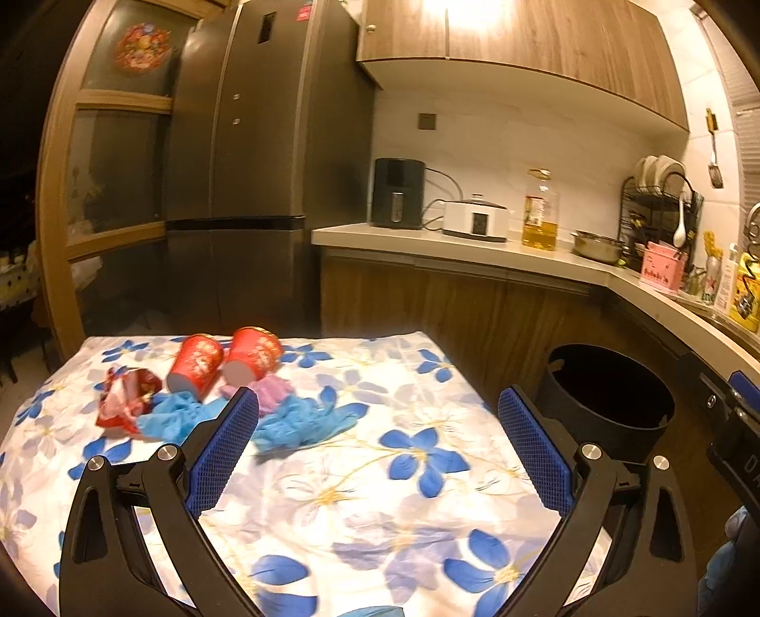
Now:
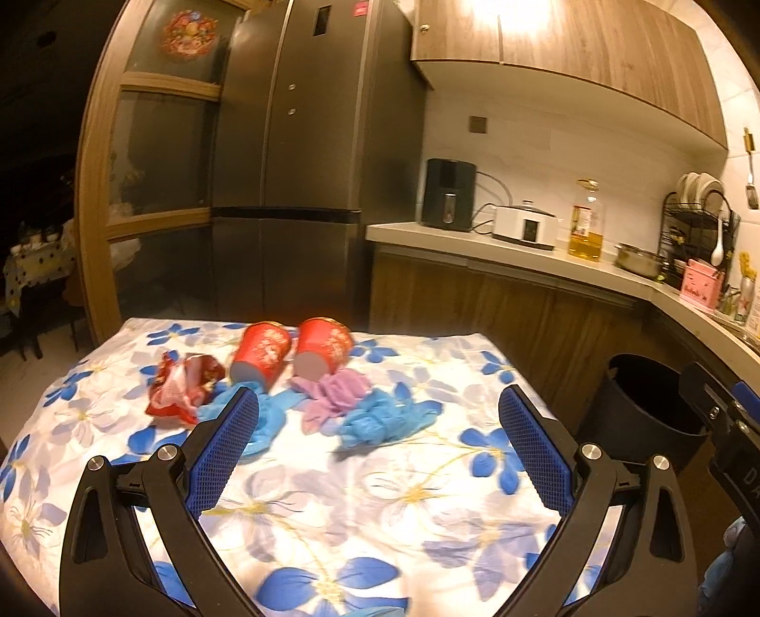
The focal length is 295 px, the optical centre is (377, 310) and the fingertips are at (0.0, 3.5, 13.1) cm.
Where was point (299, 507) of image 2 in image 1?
[220, 507]
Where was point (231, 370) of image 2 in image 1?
[167, 382]
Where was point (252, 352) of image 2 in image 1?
[185, 364]
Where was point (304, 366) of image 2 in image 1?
[233, 374]
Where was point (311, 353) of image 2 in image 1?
[238, 362]
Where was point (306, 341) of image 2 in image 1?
[234, 350]
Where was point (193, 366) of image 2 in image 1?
[131, 380]
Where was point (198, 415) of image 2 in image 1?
[137, 424]
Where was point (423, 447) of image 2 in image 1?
[341, 450]
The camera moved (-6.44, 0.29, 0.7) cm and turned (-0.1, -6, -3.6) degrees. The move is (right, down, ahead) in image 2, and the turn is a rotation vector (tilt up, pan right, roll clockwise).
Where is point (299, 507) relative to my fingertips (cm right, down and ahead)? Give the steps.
In image 1: (220, 507)
Lens distortion: too large to triangulate
Estimated depth: about 19.5 cm
Right of the camera: about -6.5 cm
Down from the camera: about 16.1 cm
Offset = (right, down, depth) - fingertips = (-6.5, 16.1, 19.5) - (0.0, 3.5, 13.1) = (-6.5, 12.6, 6.4) cm
Between the fingers? no
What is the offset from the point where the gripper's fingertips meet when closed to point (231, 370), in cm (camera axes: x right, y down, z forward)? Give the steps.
In image 1: (167, 382)
Lens distortion: too large to triangulate
Estimated depth: about 31.2 cm
Right of the camera: about -17.3 cm
Down from the camera: about 7.1 cm
Offset = (right, down, depth) - fingertips = (-17.3, 7.1, 31.2) - (0.0, 3.5, 13.1) = (-17.3, 3.6, 18.1) cm
Between the fingers? no
